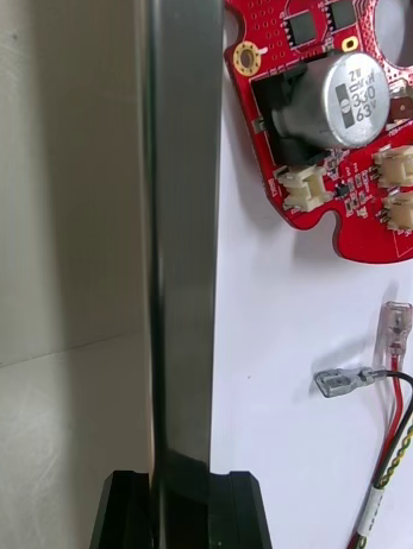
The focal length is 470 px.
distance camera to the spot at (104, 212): 3.9 inches
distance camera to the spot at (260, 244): 4.9 inches
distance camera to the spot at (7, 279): 3.7 inches
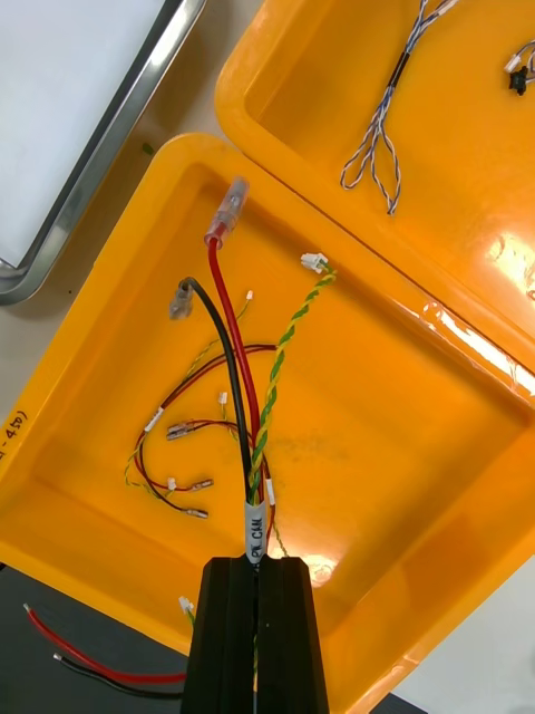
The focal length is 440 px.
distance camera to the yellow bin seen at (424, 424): 13.4 inches
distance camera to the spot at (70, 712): 16.8 inches
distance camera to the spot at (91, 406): 13.2 inches
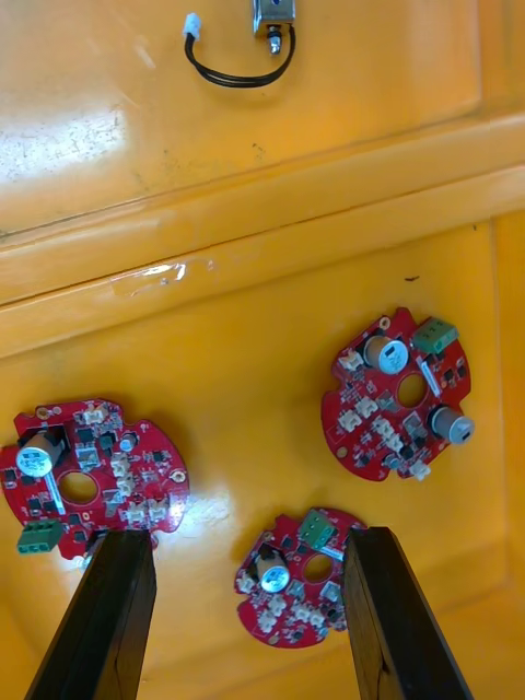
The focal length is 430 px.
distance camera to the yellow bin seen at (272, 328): 8.3 inches
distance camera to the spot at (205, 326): 8.1 inches
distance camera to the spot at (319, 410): 9.0 inches
